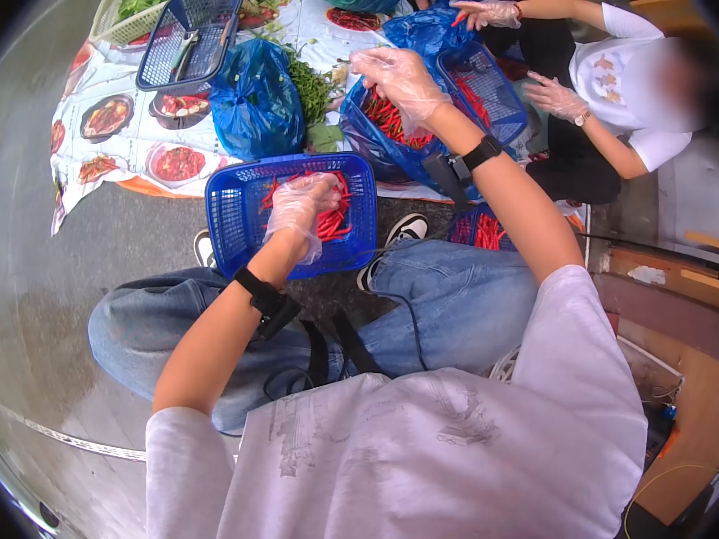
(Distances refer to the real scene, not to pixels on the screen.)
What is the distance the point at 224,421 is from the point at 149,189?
2.087 ft

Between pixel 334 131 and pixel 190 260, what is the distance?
53.3 cm

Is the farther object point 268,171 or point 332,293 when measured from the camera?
point 332,293

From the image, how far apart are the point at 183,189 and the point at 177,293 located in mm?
465

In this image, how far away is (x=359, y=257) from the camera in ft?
1.828

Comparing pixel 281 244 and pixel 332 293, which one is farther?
pixel 332 293

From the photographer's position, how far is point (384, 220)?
78.8cm

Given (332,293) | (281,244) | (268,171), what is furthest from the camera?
(332,293)

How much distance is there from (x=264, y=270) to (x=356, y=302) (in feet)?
1.665

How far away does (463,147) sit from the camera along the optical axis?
0.286 meters

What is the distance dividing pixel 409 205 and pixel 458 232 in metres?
0.195

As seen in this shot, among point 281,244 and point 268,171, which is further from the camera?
point 268,171

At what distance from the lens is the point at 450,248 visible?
58.7cm

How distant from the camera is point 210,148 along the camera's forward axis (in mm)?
620

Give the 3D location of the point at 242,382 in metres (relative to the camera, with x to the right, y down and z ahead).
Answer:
(-0.168, 0.161, 0.346)

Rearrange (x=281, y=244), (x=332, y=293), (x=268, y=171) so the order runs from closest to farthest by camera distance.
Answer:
(x=281, y=244)
(x=268, y=171)
(x=332, y=293)

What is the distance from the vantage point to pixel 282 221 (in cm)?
36.9

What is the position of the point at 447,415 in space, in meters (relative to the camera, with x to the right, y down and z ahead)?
(0.090, 0.150, 0.245)

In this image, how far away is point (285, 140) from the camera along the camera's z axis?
59.0cm

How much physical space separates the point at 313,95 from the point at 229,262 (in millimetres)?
487

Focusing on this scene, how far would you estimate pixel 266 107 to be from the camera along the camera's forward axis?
53.8 centimetres

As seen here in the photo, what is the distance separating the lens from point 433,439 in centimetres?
21.1

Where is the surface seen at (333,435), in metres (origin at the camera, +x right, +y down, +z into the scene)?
(-0.028, 0.178, 0.258)
